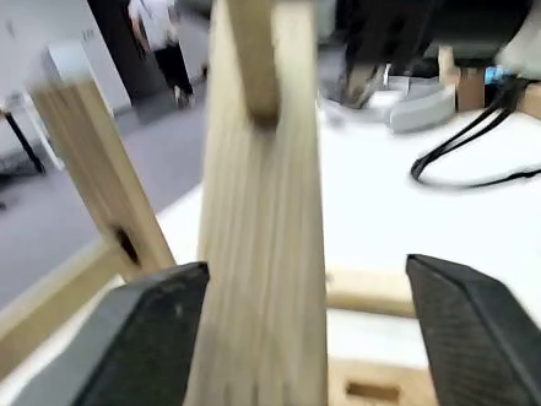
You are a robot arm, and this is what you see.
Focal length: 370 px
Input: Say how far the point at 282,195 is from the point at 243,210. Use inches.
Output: 0.5
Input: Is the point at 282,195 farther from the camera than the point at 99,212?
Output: no
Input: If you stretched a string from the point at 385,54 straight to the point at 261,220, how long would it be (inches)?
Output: 4.6
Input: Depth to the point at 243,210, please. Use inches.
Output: 4.5
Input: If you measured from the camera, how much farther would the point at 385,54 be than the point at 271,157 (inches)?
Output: 2.4
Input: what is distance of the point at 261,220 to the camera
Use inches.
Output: 4.4
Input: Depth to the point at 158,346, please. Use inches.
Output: 2.7
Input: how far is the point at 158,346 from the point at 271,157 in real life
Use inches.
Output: 2.8
